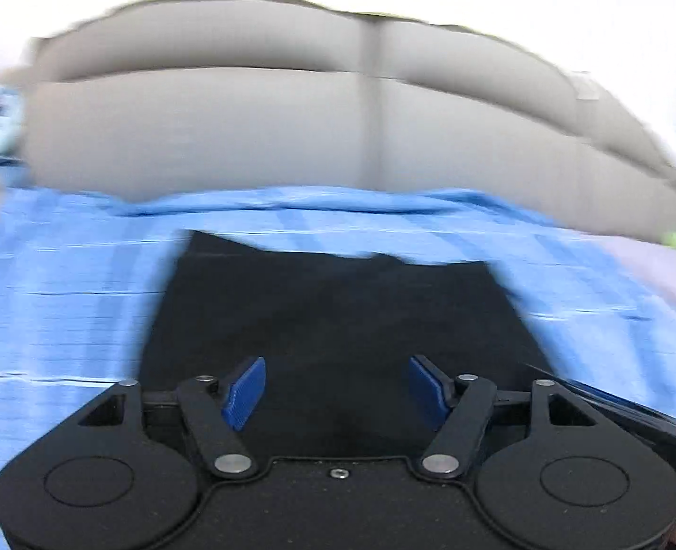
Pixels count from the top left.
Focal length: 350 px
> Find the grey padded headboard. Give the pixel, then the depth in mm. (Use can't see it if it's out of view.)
column 227, row 118, 503 millimeters
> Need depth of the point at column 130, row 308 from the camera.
The point at column 130, row 308 lies at roughly 271 millimeters from the camera.
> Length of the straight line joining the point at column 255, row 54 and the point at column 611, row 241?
The vector from the point at column 255, row 54 to the point at column 611, row 241 has a length of 994 millimeters.
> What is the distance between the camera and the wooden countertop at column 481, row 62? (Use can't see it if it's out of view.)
can't see it
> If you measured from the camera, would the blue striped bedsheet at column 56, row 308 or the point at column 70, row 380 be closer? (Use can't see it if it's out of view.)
Measured from the camera, the closer of the blue striped bedsheet at column 56, row 308 and the point at column 70, row 380 is the point at column 70, row 380.
